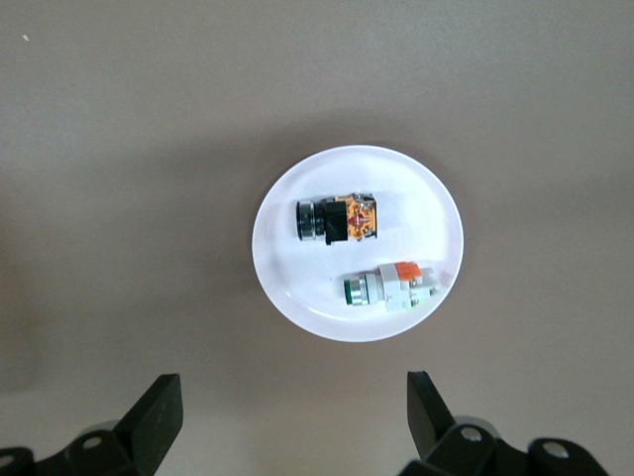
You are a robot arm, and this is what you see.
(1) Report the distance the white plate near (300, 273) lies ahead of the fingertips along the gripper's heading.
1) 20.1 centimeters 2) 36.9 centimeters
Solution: 1)
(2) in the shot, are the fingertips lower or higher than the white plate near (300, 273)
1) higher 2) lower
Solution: 2)
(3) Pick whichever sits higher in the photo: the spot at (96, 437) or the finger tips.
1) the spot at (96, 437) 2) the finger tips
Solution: 2)
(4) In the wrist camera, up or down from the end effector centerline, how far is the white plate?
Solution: up: 0.5 centimeters
